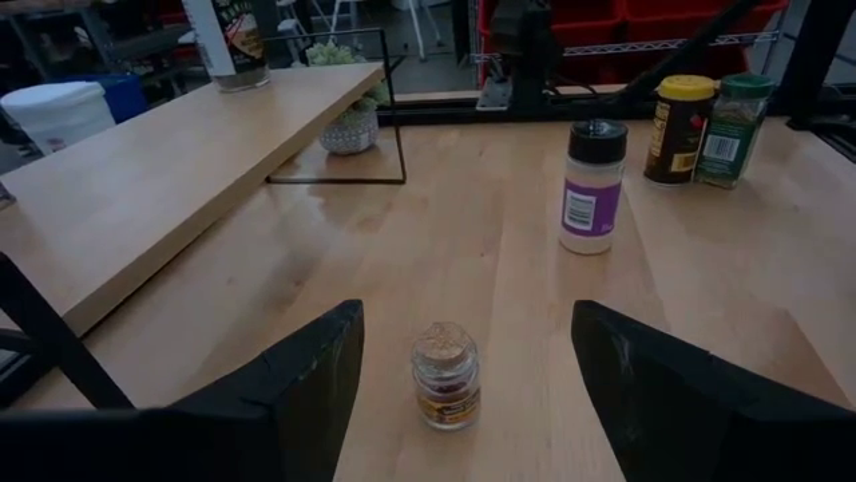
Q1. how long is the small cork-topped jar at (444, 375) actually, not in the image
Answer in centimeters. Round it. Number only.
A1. 7

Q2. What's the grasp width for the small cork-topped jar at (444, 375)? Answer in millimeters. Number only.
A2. 37

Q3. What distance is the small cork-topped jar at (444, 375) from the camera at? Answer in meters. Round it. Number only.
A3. 0.24

